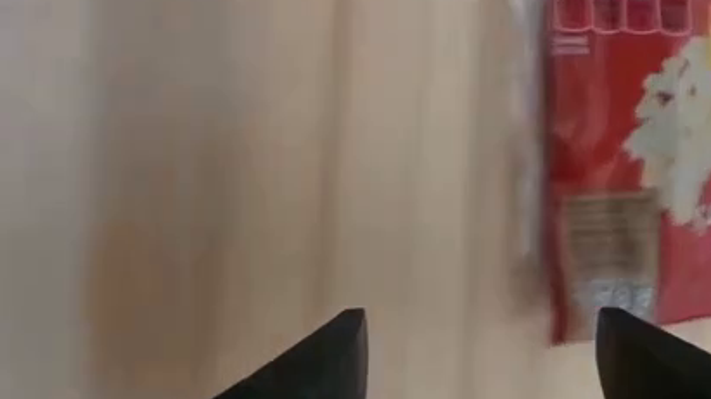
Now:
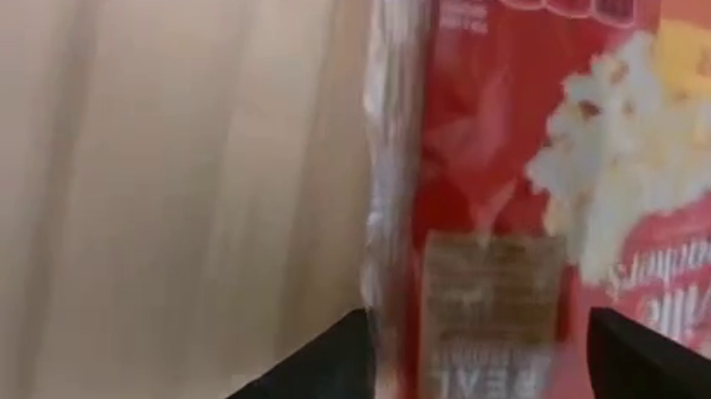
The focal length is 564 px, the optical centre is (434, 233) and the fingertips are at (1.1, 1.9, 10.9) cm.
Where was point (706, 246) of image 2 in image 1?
out of view
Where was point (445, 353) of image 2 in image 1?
[582, 281]
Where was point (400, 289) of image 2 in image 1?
[547, 237]
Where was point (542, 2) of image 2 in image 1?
[622, 27]
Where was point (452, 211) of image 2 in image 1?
[576, 179]
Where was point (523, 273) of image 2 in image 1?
[630, 219]
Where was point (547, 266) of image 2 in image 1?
[647, 212]
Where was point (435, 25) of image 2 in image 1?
[551, 53]
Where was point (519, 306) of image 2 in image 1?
[631, 243]
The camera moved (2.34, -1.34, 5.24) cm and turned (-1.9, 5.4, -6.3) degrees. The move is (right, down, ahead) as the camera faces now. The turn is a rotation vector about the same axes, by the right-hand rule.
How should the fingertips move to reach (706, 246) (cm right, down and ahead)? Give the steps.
Same point in image 1: out of view, so can't triangulate
Estimated depth ≈ 13.3 cm
Right of the camera = (x − centre x) × depth ÷ focal length = (706 − 434) × 13.3 ÷ 564 = 6.4 cm
Down from the camera = (y − centre y) × depth ÷ focal length = (246 − 233) × 13.3 ÷ 564 = 0.3 cm
From the fingertips = (right, down, depth) − fingertips = (6.4, 0.3, 13.3) − (1.1, 1.9, 10.9) = (5.3, -1.6, 2.4) cm
Between the fingers? no
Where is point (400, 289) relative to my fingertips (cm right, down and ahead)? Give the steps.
Same point in image 1: (547, 237)
Lens distortion: small
With the camera's turn undone = (547, 237) rotated by (1.9, -5.4, 6.3) degrees = (493, 228)
Disparity in x = 493 − 400 = 93 px
Pixels from centre = 493 − 434 = 59 px
Depth = (focal length × move right − pixels from centre × move ahead) ÷ disparity = (564 × 2.34 − 59 × 5.24) ÷ 93 = (1319.76 − 309.16) ÷ 93 = 1010.6 ÷ 93 = 10.9 cm
Right of the camera = (x − centre x) × depth ÷ focal length = (400 − 434) × 10.9 ÷ 564 = -0.7 cm
Down from the camera = (y − centre y) × depth ÷ focal length = (289 − 233) × 10.9 ÷ 564 = 1.1 cm
From the fingertips = (right, down, depth) − fingertips = (-0.7, 1.1, 10.9) − (1.1, 1.9, 10.9) = (-1.8, -0.8, 0.0) cm
Between the fingers? yes
